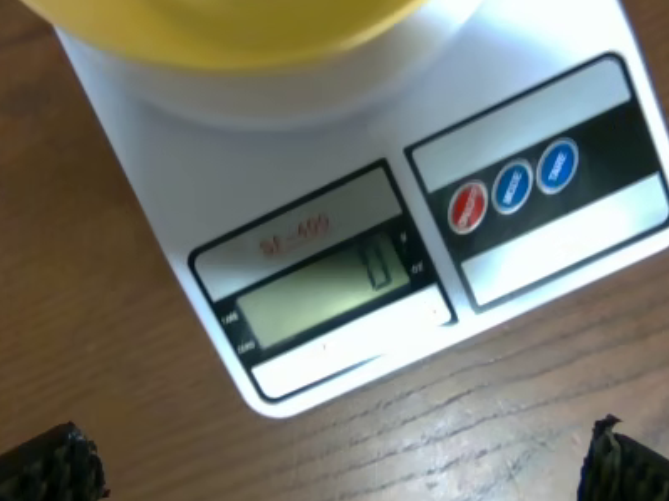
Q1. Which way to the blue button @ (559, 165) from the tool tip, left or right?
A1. Right

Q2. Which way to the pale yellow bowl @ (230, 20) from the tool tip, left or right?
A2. Left

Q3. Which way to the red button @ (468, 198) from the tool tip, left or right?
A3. Right

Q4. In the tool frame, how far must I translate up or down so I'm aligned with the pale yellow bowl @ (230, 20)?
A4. Up by 6.9 centimetres

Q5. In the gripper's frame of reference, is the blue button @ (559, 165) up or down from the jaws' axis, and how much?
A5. Up by 3.0 centimetres

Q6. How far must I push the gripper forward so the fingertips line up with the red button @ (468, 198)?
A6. 8.5 centimetres

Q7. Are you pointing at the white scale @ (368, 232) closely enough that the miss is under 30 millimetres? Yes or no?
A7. Yes

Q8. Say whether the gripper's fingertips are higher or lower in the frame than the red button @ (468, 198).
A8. Lower

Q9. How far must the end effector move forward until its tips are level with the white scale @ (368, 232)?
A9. 8.3 centimetres

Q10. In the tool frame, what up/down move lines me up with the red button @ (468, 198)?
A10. Up by 2.0 centimetres

